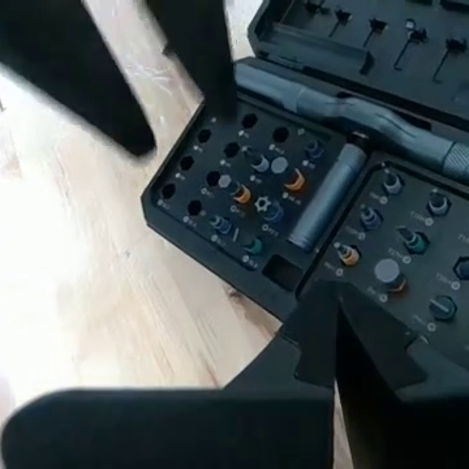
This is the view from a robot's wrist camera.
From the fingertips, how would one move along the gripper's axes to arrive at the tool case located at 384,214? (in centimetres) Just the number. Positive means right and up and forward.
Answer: +2.0, +1.1, +4.5
